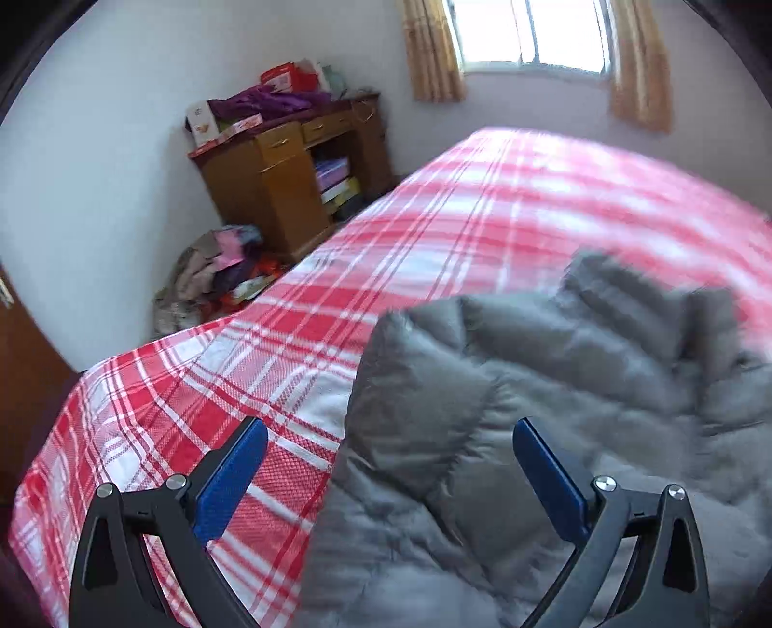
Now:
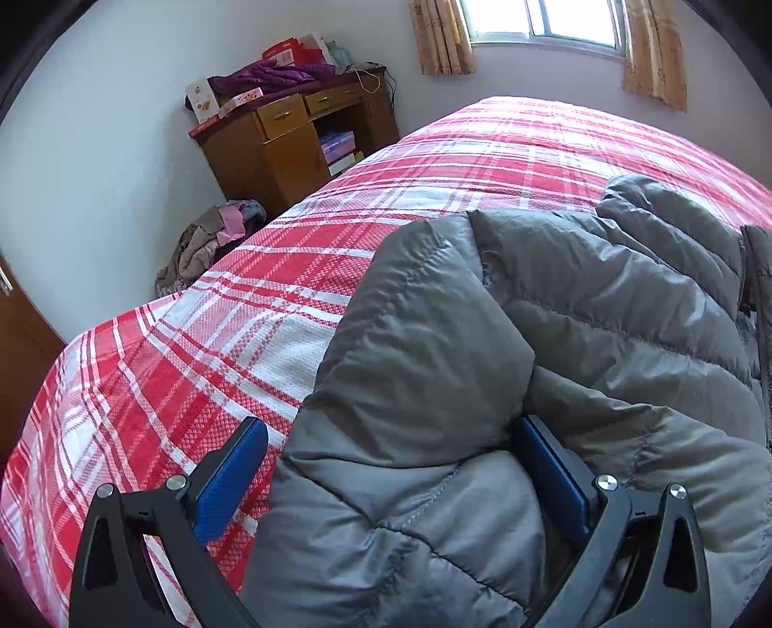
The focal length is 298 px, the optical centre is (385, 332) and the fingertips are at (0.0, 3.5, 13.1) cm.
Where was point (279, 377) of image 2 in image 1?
[318, 419]
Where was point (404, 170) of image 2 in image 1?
[403, 232]
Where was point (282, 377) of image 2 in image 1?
[321, 419]
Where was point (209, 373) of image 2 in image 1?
[261, 416]
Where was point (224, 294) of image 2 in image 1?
[257, 346]
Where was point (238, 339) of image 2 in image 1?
[282, 390]
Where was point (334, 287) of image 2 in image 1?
[355, 348]
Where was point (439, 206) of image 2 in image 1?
[434, 275]
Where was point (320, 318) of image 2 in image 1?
[346, 375]
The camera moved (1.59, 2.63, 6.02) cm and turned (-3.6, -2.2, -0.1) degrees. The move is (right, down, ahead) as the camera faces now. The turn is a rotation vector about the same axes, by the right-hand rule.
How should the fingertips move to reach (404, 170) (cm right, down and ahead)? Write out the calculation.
In image 1: (403, 232)
Lens distortion: too large to triangulate
Estimated depth ≈ 28.9 cm
Right of the camera ≈ 2.0 cm
Down from the camera ≈ -17.6 cm
Offset = (right, down, depth) - fingertips = (2.0, -17.6, 28.9) - (0.0, 3.5, 13.1) = (2.0, -21.1, 15.8) cm
Between the fingers? no
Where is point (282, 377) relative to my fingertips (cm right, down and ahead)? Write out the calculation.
In image 1: (321, 419)
Lens distortion: small
Corrected for the turn = (321, 419) rotated by (3.6, 2.2, 0.1) degrees = (334, 398)
Disparity in x = 334 - 282 = 52 px
Pixels from centre = 334 - 385 = -51 px
Depth = (focal length × move right - pixels from centre × move ahead) / disparity = (298 × 1.59 - (-51) × 6.02) / 52 = (473.82 - (-307.02)) / 52 = 780.84 / 52 = 15.0 cm
Right of the camera ≈ -5.5 cm
Down from the camera ≈ 2.4 cm
Offset = (right, down, depth) - fingertips = (-5.5, 2.4, 15.0) - (0.0, 3.5, 13.1) = (-5.5, -1.1, 1.9) cm
Between the fingers? no
